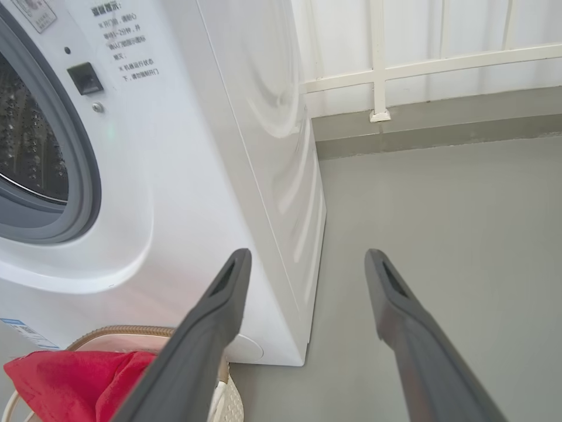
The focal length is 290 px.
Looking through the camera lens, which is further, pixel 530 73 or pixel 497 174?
pixel 530 73

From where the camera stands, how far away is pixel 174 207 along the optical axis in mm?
279

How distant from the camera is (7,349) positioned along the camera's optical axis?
66.5cm

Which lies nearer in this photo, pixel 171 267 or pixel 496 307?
pixel 171 267

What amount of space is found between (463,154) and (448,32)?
40.6 centimetres

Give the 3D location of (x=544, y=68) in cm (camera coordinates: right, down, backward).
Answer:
(94.2, -51.5, -99.0)

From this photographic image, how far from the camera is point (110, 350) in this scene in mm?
458

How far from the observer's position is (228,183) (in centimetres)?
25.2

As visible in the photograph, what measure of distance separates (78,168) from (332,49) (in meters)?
0.980

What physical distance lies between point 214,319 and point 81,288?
0.440 meters

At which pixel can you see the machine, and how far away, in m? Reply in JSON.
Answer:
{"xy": [188, 146], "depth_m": 0.237}

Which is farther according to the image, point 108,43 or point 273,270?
point 273,270

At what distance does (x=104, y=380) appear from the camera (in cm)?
39.7

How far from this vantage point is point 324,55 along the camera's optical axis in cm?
105.3

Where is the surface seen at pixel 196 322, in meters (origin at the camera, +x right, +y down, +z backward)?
(-0.022, 0.028, -0.073)

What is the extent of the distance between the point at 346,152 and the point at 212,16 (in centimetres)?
86.5

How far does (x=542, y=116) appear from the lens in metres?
0.840

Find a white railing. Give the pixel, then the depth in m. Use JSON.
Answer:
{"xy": [451, 63], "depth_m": 0.957}

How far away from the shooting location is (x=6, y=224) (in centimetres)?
38.7
